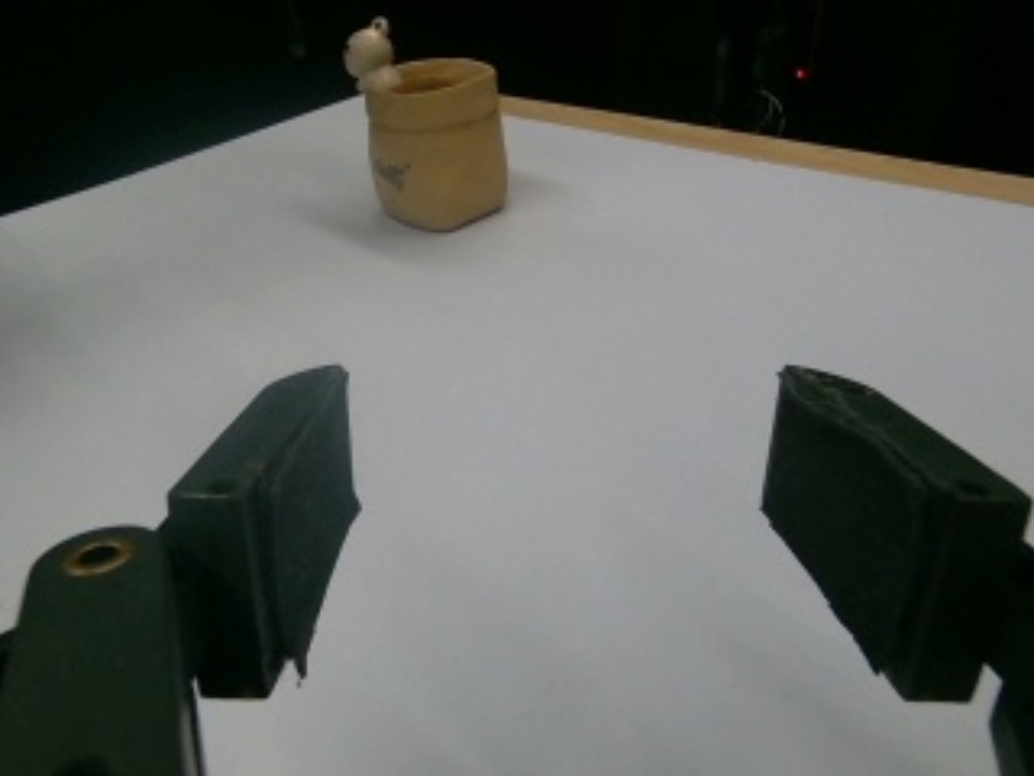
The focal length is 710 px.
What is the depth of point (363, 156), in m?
0.51
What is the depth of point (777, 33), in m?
1.75
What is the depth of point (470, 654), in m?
0.18
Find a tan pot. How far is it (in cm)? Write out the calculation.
Position in the image: (437, 143)
Endpoints: (369, 152), (501, 136)
Size in pixels = √((501 - 369)² + (152 - 136)²) = 133 px
Actual size ≈ 7.4 cm
Depth = focal length × actual size / size in pixels = 710 × 7.4 / 133 = 39.5 cm
